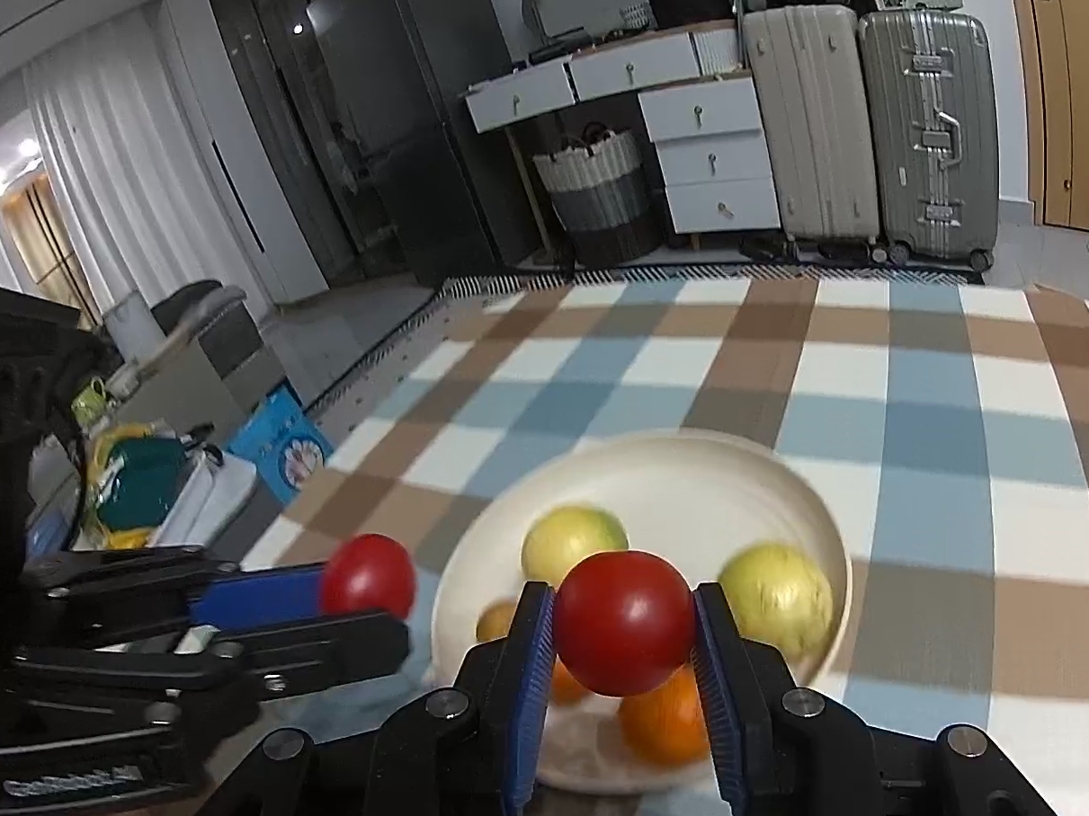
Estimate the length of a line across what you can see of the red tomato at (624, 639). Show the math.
Physical size ≈ 3.2 cm
Edges: (624, 551), (624, 696)
Apparent size = 696 − 551 = 145 px
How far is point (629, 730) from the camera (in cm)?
18.6
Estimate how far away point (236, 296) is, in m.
1.663
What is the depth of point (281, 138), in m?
2.362
